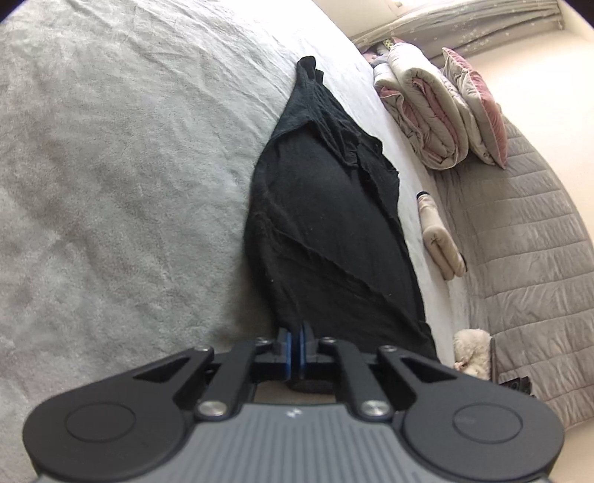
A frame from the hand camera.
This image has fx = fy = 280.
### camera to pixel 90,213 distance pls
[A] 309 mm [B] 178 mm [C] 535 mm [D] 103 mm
D

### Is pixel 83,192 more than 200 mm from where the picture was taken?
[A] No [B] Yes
A

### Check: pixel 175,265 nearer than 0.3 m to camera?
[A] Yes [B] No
A

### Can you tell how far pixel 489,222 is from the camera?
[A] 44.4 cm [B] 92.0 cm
B

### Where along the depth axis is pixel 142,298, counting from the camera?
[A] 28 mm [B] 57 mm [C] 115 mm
C

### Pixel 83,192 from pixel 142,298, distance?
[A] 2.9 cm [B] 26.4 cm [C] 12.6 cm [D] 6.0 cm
D

